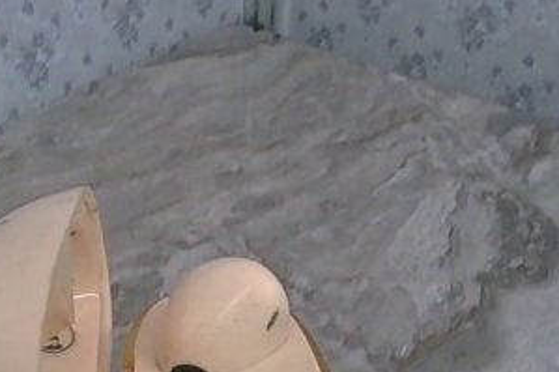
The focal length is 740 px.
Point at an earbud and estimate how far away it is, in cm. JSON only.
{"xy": [225, 320], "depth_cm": 7.3}
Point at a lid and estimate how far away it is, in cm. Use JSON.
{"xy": [14, 339], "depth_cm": 6.0}
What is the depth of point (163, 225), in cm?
50.3
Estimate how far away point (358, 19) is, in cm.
78.1
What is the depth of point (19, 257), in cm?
6.7
